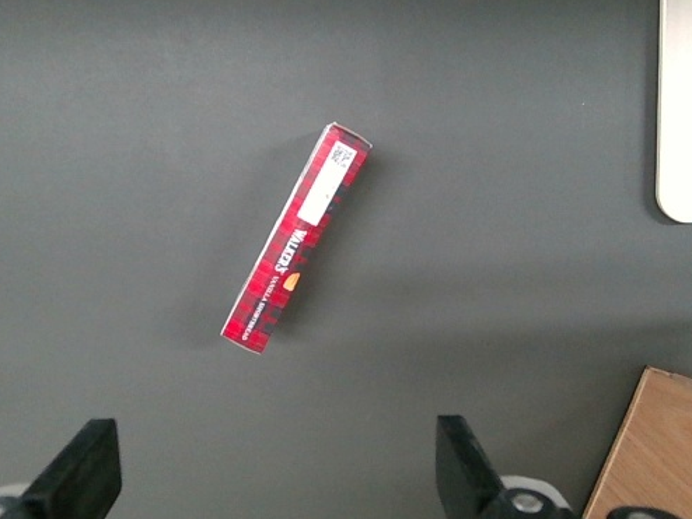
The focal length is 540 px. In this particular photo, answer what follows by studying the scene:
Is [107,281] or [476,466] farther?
[107,281]

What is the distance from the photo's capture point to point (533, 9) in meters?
0.525

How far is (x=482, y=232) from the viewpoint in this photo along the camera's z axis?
56.1 centimetres

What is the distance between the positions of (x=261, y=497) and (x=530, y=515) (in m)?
0.561

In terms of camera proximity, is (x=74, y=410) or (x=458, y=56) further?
(x=74, y=410)

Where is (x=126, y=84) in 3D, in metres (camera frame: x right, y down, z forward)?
(-0.213, -0.170, 0.511)

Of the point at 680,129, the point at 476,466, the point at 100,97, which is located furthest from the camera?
the point at 680,129

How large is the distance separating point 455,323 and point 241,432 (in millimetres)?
256

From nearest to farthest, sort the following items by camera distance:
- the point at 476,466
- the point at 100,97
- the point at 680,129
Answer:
the point at 476,466 → the point at 100,97 → the point at 680,129

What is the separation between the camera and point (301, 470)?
23.47 inches

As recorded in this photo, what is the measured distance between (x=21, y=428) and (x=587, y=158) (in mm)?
654

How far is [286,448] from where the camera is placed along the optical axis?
589 millimetres

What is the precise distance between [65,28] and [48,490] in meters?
0.520

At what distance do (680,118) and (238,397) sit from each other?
1.743 ft

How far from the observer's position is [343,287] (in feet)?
1.844

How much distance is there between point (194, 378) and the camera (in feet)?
1.860

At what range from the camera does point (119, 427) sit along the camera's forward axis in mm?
606

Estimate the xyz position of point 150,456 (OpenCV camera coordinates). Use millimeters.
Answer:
(-212, 214, 580)

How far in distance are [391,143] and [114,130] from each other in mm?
273

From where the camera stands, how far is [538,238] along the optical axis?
567mm

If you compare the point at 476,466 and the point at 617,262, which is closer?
the point at 476,466

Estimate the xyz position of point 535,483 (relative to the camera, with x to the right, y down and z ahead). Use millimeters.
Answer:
(208, 246, 613)

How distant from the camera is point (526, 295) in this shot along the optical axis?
1.892 ft
